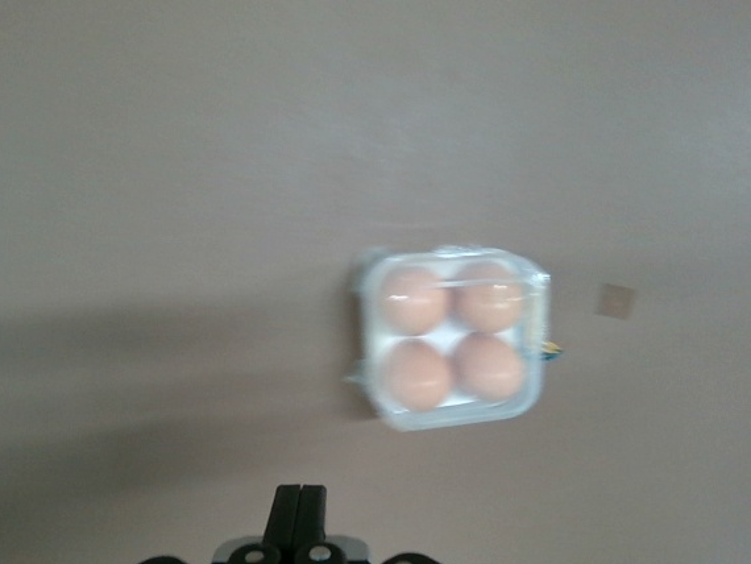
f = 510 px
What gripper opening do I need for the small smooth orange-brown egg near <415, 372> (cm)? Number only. 4
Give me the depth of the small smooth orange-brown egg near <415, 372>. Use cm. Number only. 29
